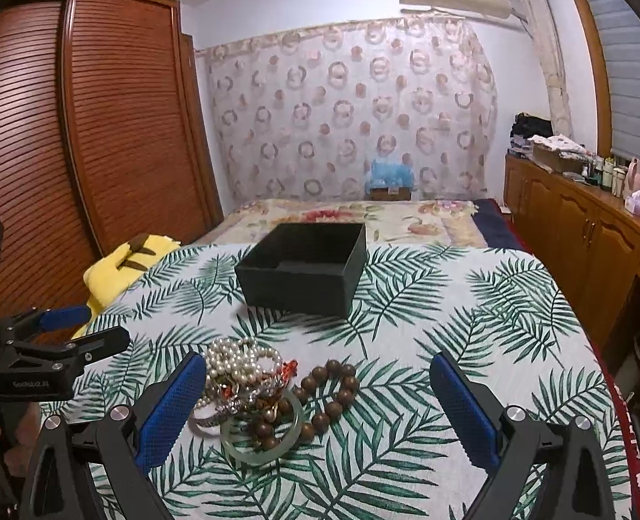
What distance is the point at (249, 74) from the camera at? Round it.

186 cm

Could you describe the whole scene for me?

This is a room with a cloth-covered surface in front, holding an open black box and a pile of beaded jewellery and bangles. Wooden slatted doors stand on the left, a wooden cabinet with items on top runs along the right, and a pale patterned curtain hangs at the back. Black gripper parts with blue pads reach in from the lower edges.

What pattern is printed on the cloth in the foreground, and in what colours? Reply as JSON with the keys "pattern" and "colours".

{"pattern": "palm-like leaves", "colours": ["green", "white"]}

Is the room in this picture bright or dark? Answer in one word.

Bright

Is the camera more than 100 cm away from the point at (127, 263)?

nope

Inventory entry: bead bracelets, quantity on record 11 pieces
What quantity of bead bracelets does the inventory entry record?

The inventory entry records 11 pieces.

